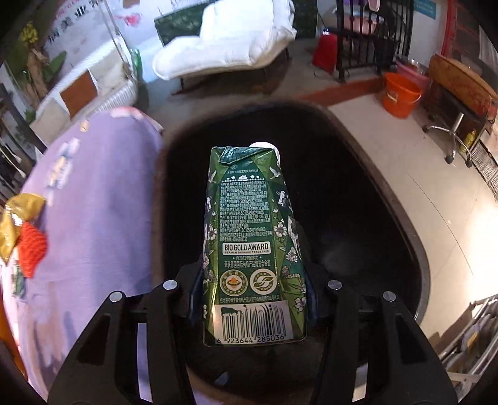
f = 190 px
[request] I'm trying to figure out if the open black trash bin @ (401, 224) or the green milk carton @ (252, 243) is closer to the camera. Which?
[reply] The green milk carton.
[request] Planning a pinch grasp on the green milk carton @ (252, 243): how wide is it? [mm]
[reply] About 49 mm.
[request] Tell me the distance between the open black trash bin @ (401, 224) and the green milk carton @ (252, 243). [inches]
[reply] About 4.9 in.
